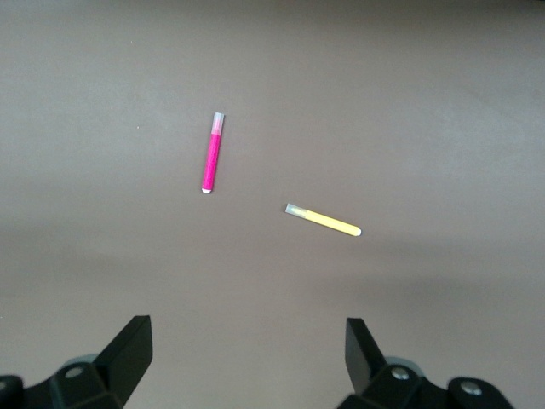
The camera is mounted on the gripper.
Q1. To crop away whatever lies beyond the yellow pen at pixel [324, 221], on the side opposite the magenta pen at pixel [211, 153], which edge of the image would you trim, right or left?
A1. Right.

Q2. If I want to set a napkin beside the yellow pen at pixel [324, 221] on the side facing the magenta pen at pixel [211, 153], which side of the yellow pen at pixel [324, 221] is that in the image, left or right?
A2. Left.

